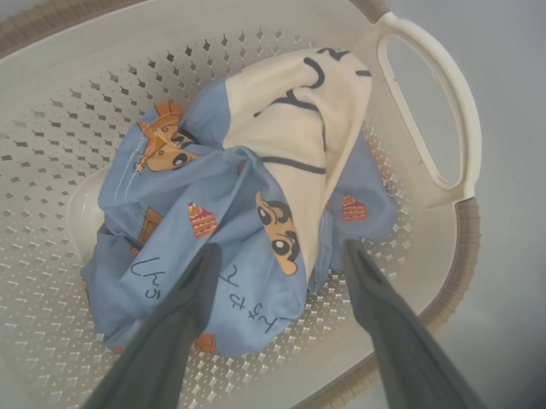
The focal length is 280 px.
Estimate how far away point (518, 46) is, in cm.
34.6
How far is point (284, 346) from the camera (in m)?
0.198
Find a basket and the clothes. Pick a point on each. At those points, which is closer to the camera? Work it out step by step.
Basket: pixel (40, 142), depth ≈ 18.4 cm
Clothes: pixel (199, 187), depth ≈ 15.6 cm
Compare the depths: 15.6 < 18.4
Answer: clothes
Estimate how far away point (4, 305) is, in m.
0.164
